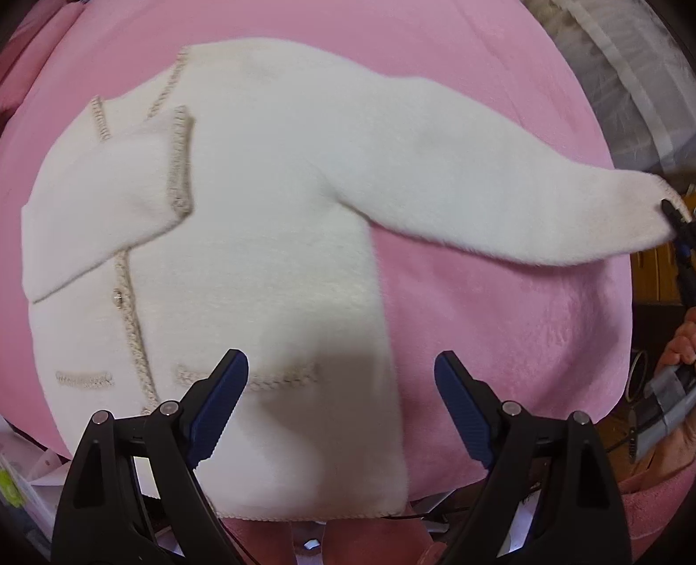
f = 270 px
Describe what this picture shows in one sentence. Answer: A cream-white knit garment with braided trim lies on a pink surface, with one sleeve stretched out to the right and the other folded across its front, while dark gripper fingers show at the bottom and a person's hand holds a device at the right edge.
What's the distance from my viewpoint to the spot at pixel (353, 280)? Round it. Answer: Approximately 26 cm
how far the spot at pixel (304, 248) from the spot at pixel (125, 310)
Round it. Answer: Approximately 22 cm
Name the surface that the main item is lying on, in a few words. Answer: A soft pink surface
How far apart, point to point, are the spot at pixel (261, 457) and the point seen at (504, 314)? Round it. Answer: Approximately 32 cm
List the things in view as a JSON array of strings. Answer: ["cream-white garment with braided trim", "pink surface", "two dark gripper fingers", "person's hand", "dark handheld device", "translucent whitish material"]
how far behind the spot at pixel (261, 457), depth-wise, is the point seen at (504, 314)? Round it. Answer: Approximately 4 cm
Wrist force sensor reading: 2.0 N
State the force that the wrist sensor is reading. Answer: The wrist force sensor reads 2.0 N.
